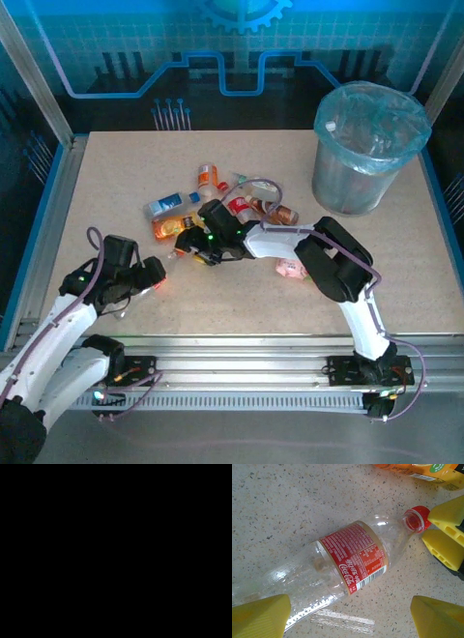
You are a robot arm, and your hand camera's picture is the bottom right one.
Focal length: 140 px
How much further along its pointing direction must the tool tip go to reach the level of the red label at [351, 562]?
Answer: 3.0 centimetres.
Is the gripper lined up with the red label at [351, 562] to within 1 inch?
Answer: Yes.
